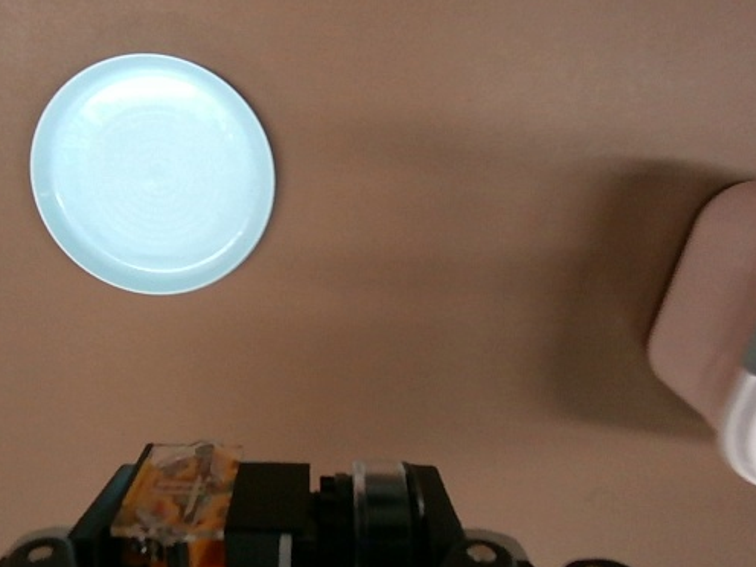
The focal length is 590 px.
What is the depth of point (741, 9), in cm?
47.0
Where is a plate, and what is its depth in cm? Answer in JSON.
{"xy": [154, 174], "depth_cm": 46.8}
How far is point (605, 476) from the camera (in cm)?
60.0
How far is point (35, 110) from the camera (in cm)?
45.0
